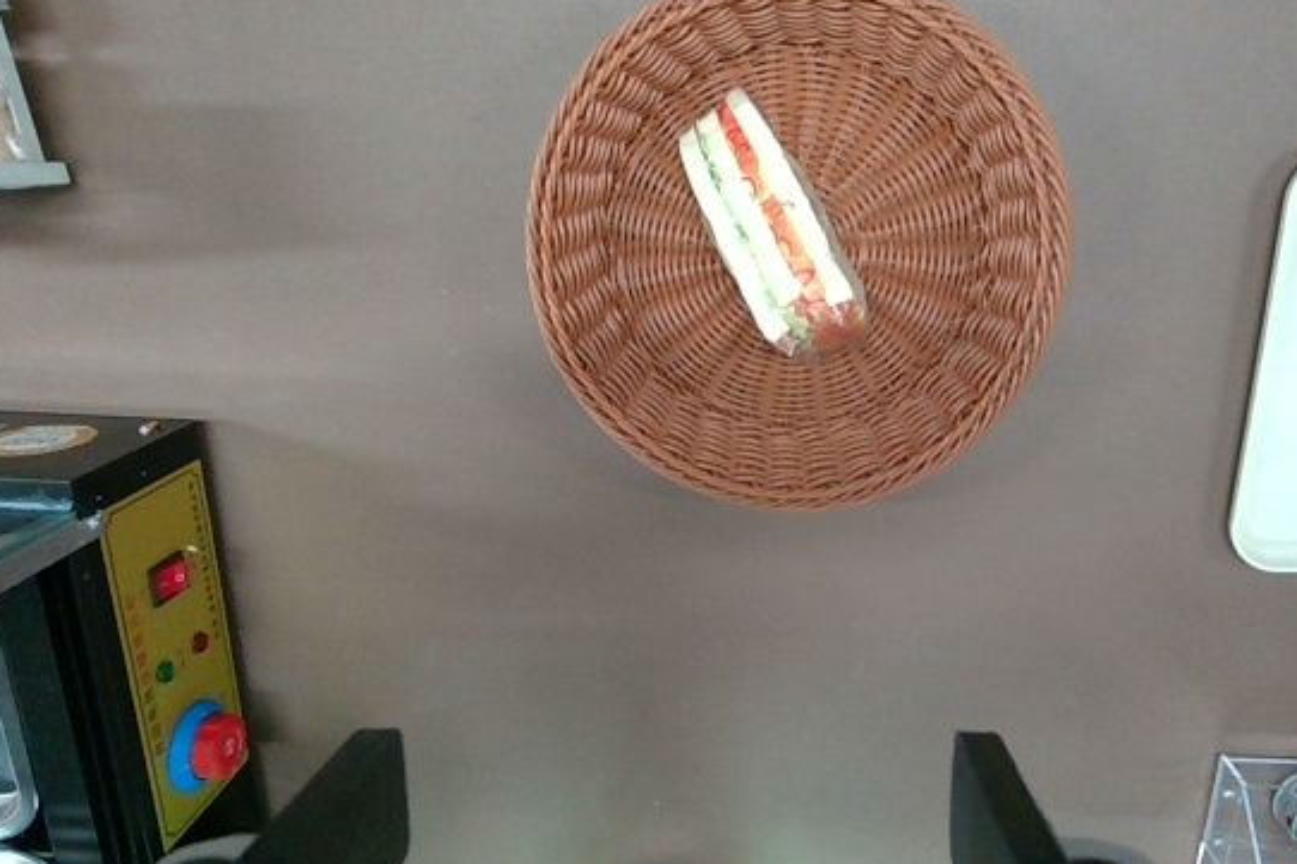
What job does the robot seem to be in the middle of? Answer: Probably handling food, perhaps moving the sandwich
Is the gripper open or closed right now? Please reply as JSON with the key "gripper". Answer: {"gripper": "open"}
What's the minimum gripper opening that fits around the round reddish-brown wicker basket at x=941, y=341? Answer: about 29.2 cm
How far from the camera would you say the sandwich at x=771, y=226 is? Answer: about 45.4 cm
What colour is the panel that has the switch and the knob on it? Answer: The panel is a golden yellow.
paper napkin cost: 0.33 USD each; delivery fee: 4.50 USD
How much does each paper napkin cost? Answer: Each paper napkin costs 0.33 USD.
